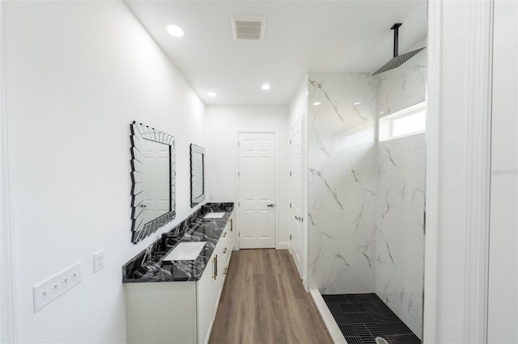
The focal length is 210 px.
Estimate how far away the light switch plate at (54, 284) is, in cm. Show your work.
Edge pixels: (32, 300), (81, 268)
Real size ≈ 26.3 cm
Size in the image = sqrt((81 - 32)^2 + (300 - 268)^2) = 59 px
Distance from the camera = focal length * real size / size in the image = 210 * 26.3 / 59 = 93.6 cm
